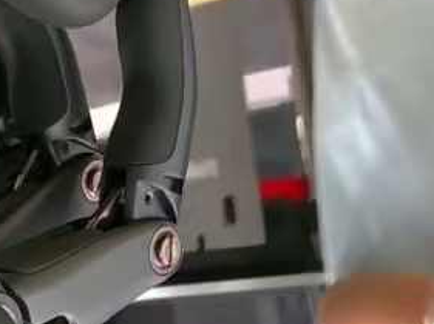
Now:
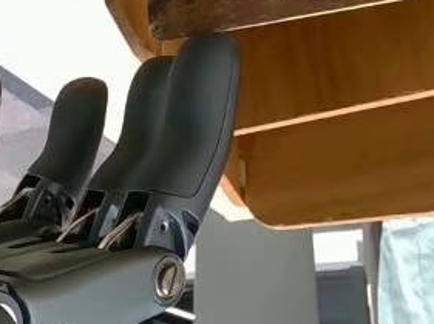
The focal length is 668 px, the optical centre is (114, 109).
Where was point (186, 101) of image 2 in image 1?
moved
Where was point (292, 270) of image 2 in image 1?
[223, 83]
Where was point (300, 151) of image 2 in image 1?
out of view
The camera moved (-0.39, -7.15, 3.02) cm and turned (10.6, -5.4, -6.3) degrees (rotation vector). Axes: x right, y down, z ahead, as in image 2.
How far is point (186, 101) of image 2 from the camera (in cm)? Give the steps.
Same point in image 1: it moved, so can't triangulate
Depth by eye ≈ 14.3 cm
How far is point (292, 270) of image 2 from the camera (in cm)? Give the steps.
Same point in image 1: (223, 83)
Lens distortion: small
Without the rotation = (223, 83) rotated by (-10.6, 5.4, 6.3) degrees = (286, 224)
Disparity in y = 224 - 270 = -46 px
Pixels from centre = 224 - 109 = 115 px
Depth = (focal length · move down - pixels from centre · move ahead) / disparity = (668 · (-7.15) - 115 · 3.02) / (-46) = (-4776.2 - 347.3) / (-46) = -5123.5 / (-46) = 111.4 cm
